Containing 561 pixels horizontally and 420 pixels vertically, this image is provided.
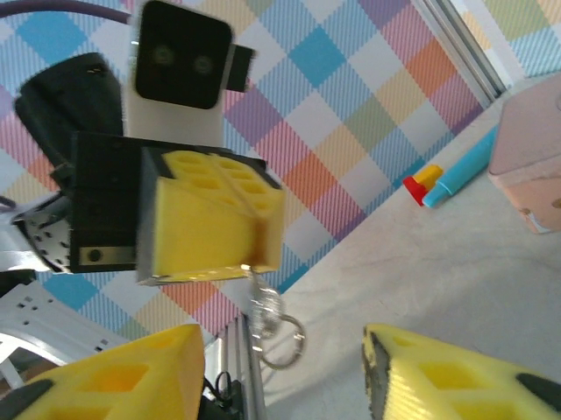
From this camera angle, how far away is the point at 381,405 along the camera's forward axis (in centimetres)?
7.8

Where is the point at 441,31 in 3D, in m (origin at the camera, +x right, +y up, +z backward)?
(0.337, 0.367, -0.696)

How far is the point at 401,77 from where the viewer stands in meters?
0.713

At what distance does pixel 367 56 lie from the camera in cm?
69.5

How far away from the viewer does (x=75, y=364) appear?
0.070m

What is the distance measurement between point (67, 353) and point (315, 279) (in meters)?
0.401

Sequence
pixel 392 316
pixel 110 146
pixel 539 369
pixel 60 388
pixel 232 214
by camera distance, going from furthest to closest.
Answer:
pixel 392 316
pixel 539 369
pixel 110 146
pixel 232 214
pixel 60 388

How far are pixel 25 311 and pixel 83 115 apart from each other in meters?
0.305

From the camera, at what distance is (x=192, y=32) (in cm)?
15.2

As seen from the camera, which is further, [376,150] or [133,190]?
[376,150]

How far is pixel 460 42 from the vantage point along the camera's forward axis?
693 mm

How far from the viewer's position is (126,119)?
163 millimetres

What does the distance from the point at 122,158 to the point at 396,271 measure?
1.379 ft

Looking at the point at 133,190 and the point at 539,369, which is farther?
the point at 539,369

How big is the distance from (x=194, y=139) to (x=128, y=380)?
0.129m

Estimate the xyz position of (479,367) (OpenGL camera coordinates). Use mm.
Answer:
(40, -31, -67)

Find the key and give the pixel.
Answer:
[252,277]

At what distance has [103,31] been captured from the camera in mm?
626
